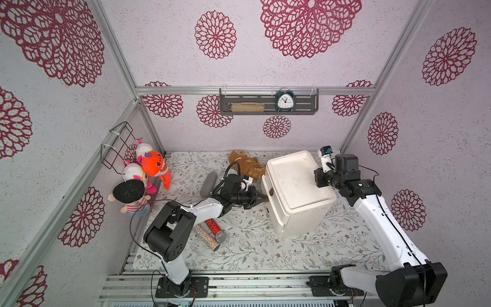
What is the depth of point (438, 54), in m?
0.666
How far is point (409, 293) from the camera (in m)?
0.392
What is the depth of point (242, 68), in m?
0.884
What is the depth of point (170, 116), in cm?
107.6
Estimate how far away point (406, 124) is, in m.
0.796
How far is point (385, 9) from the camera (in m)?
0.723
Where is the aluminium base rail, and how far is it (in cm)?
(122, 287), 76.8 cm
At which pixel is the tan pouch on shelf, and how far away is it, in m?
(235, 107), 0.904 m
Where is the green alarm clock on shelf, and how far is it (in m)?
(285, 100), 0.918 m
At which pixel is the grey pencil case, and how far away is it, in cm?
(208, 185), 104.2 cm
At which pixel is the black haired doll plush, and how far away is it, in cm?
(131, 192), 78.3 cm
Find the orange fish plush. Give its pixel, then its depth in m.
(154, 163), 0.909 m
